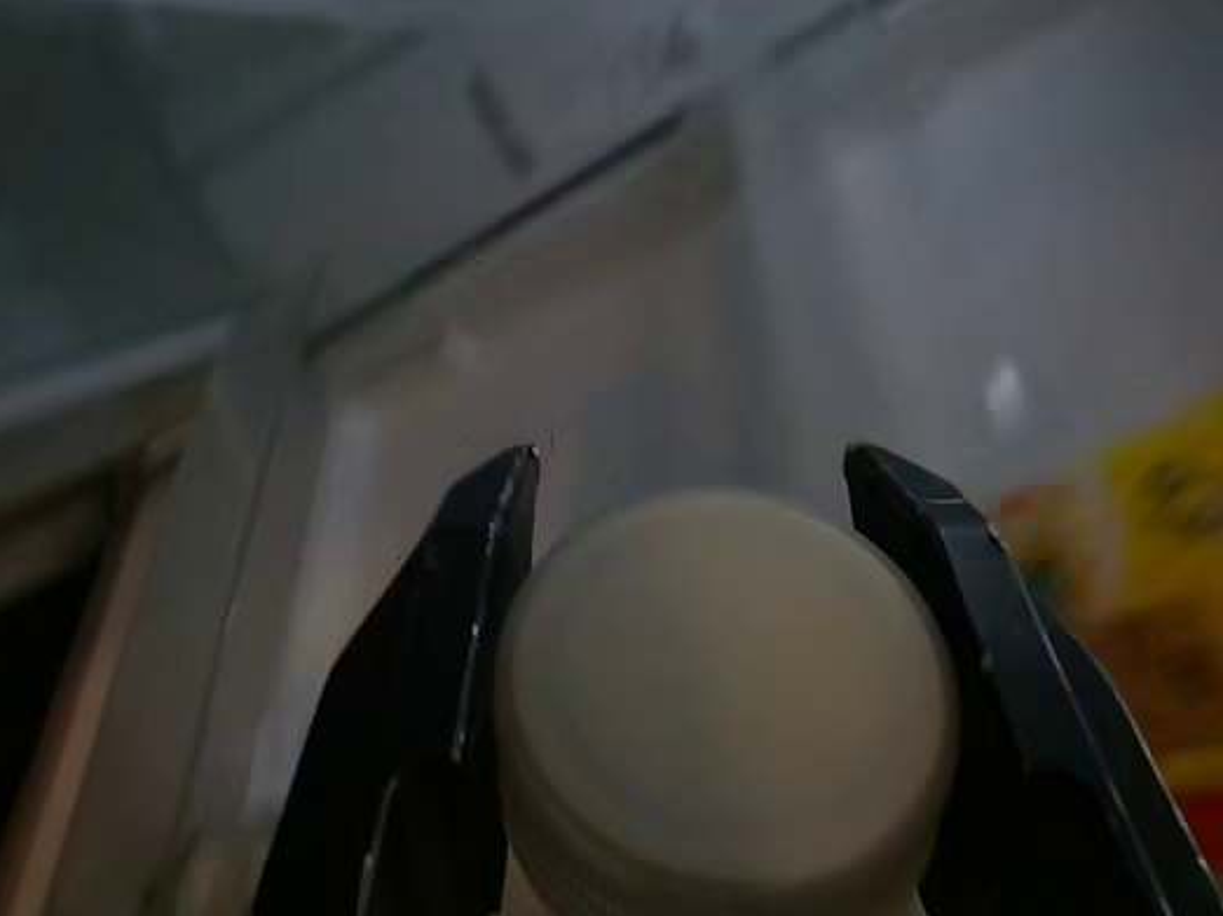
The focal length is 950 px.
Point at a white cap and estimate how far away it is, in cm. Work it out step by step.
Position in the image: (727, 722)
Edges: (497, 713), (954, 713)
Size in the image = 954 − 497 = 457 px
Real size ≈ 3.4 cm
Distance = focal length × real size ÷ size in the image = 950 × 3.4 ÷ 457 = 7.1 cm
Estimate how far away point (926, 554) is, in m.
0.08
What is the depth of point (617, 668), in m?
0.07
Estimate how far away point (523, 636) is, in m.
0.07
